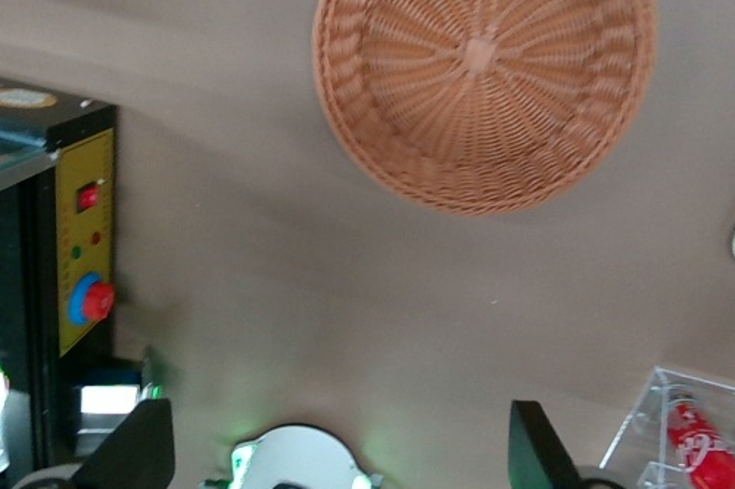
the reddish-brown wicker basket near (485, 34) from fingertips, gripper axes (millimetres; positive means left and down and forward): -104, -166, 398
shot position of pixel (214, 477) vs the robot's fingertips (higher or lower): lower
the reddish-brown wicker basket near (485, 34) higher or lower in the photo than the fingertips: higher
